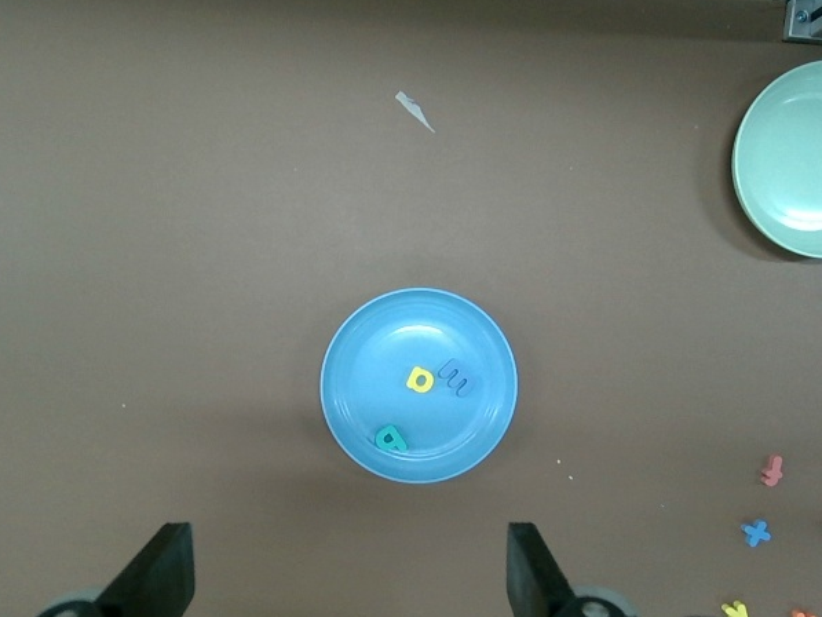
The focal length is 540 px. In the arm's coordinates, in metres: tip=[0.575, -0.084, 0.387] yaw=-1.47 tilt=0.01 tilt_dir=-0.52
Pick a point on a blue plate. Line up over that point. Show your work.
Blue plate: at (354, 342)
Going straight down, the gripper lands at: (373, 364)
Error right in the picture ~ -0.019 m
Error up in the picture ~ 0.024 m
Picture right, in the arm's axes = (cos(yaw), sin(yaw)) = (cos(-1.47), sin(-1.47)) = (0.101, -0.995)
Picture up, in the arm's axes = (-sin(yaw), cos(yaw)) = (0.995, 0.101)
Move = error right * picture right + error up * picture up = -0.019 * (0.101, -0.995) + 0.024 * (0.995, 0.101) = (0.022, 0.021) m
Goal = tip + move = (0.575, -0.084) + (0.022, 0.021) = (0.597, -0.063) m
Length of the move = sqrt(0.022**2 + 0.021**2) = 0.030 m
Lined up before moving (within 0.02 m)? 0.030 >= 0.02, so no
